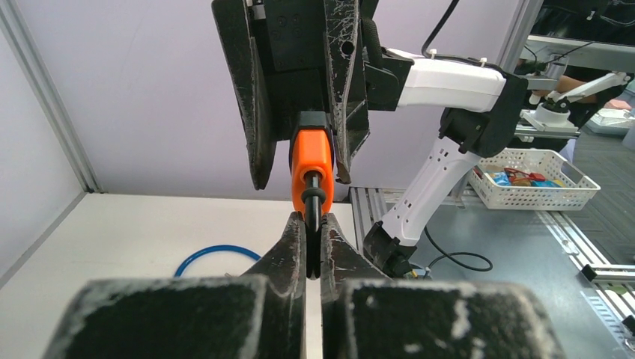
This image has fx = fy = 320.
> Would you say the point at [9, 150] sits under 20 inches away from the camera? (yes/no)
no
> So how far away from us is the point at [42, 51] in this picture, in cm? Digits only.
69.2
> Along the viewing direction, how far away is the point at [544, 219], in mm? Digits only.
852
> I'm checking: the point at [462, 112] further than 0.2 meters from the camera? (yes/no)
yes
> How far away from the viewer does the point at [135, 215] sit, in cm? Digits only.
80.1
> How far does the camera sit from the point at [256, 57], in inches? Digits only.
7.9
